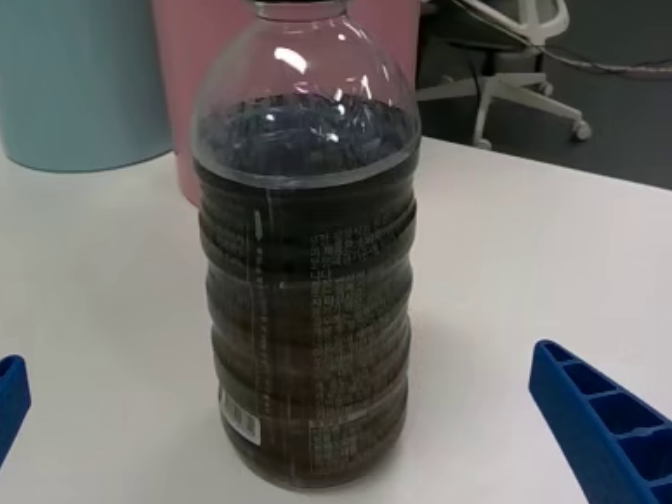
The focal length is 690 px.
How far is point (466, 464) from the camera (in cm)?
23.9
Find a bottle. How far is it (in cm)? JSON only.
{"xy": [304, 157], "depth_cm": 17.6}
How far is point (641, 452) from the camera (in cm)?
12.0
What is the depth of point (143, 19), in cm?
43.0
